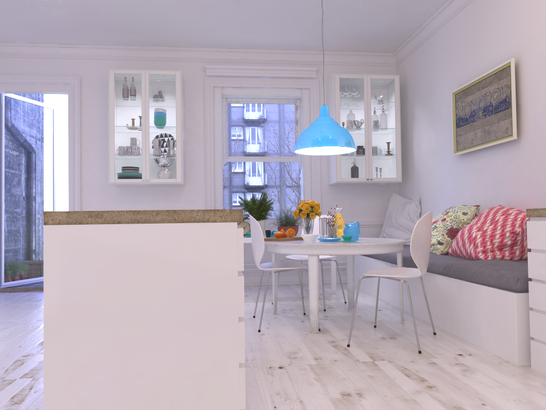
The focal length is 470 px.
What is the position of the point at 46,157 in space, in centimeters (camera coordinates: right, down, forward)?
(-312, -65, 649)

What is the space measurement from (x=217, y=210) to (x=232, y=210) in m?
0.05

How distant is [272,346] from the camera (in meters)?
3.01

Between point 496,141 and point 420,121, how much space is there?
1.65m

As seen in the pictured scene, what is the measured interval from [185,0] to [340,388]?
12.6 feet

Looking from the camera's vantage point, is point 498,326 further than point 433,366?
Yes

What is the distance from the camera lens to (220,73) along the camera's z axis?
582 cm

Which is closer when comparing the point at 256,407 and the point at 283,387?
the point at 256,407

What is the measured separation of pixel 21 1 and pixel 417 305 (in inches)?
180

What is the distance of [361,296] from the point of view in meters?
4.91

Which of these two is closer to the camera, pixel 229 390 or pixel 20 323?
pixel 229 390

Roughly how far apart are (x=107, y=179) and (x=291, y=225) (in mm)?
2318

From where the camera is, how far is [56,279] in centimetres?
155

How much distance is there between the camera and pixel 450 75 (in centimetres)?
476

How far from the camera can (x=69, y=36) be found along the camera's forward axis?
17.7ft

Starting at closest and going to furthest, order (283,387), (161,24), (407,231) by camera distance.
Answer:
(283,387) → (161,24) → (407,231)

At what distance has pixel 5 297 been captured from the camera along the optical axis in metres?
5.19

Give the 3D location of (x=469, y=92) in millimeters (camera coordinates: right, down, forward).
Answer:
(1782, -1023, 4287)

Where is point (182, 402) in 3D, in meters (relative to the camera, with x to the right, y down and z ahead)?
(-0.30, 0.66, 1.58)

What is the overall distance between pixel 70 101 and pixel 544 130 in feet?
16.6

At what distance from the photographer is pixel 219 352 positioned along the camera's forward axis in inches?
62.9

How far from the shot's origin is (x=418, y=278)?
379 cm

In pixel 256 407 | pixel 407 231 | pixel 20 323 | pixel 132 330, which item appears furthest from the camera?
pixel 407 231
